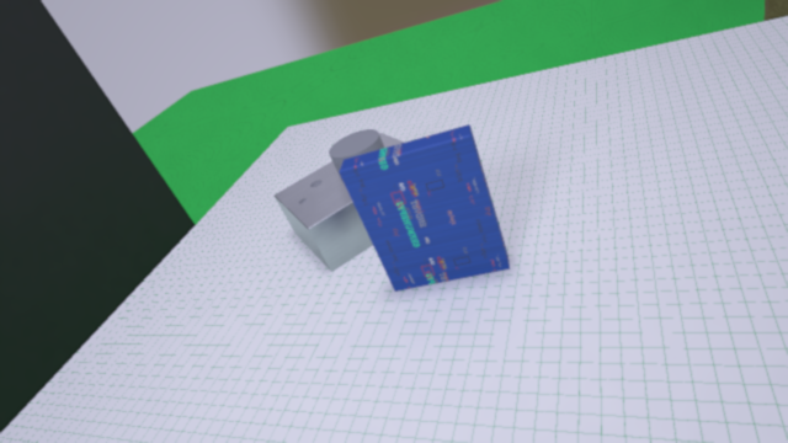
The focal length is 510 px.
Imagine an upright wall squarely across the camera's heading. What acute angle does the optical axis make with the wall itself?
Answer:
59°
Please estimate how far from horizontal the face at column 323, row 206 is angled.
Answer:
0°
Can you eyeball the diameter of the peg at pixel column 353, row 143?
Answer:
4.2cm
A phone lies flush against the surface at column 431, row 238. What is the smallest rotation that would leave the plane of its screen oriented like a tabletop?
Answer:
90°
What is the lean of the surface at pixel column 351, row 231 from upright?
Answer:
0°
